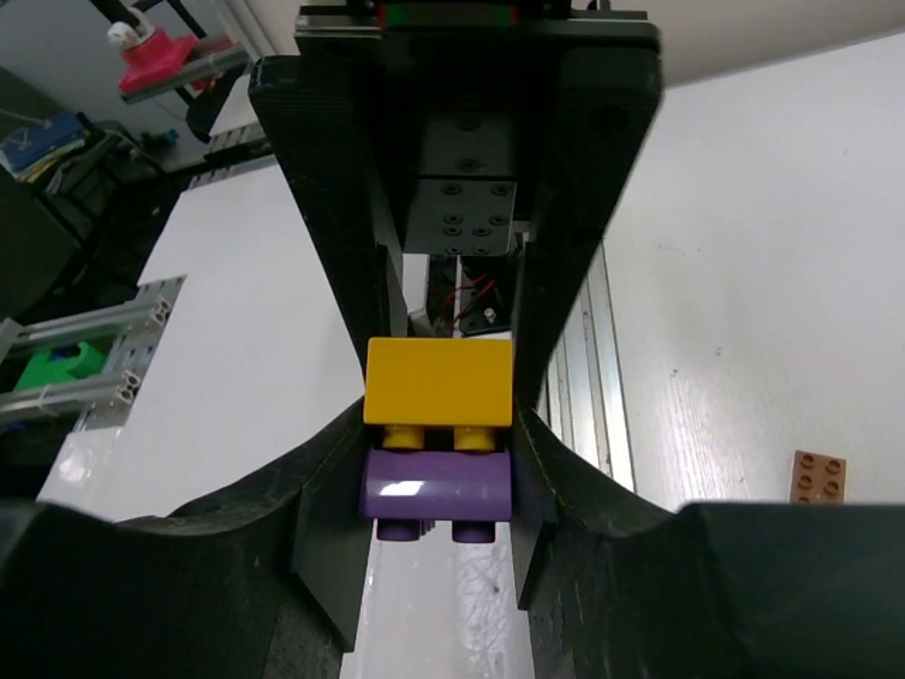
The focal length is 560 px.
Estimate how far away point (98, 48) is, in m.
2.137
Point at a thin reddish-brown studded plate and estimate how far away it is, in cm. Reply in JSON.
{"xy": [818, 474], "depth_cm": 39.1}
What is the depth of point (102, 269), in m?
2.344
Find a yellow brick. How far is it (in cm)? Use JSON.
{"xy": [426, 382], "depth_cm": 12.0}
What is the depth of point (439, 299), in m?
0.623
